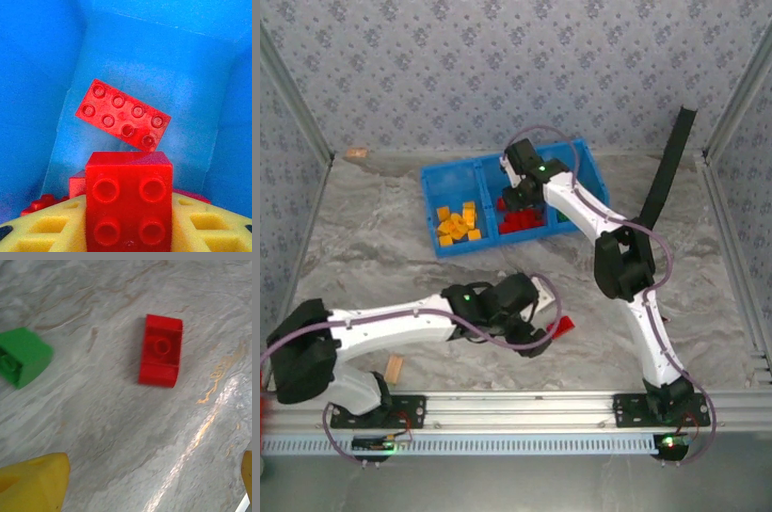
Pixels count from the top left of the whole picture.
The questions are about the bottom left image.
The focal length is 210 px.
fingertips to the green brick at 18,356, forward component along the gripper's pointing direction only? 2.8 in
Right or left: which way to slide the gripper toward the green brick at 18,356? Left
